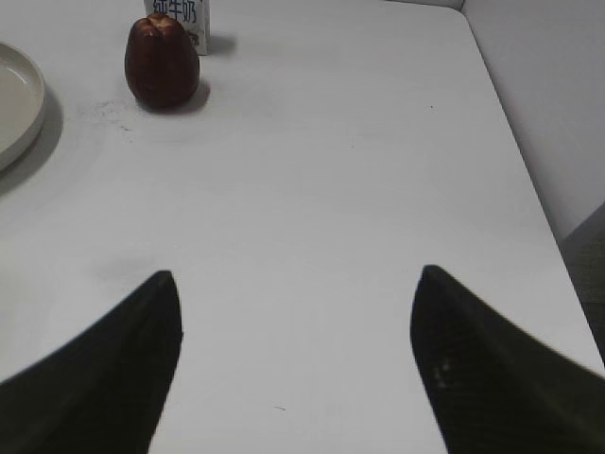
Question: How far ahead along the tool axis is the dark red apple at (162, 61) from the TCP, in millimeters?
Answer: roughly 355 millimeters

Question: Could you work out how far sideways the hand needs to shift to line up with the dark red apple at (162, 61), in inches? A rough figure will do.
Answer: 5 inches to the left

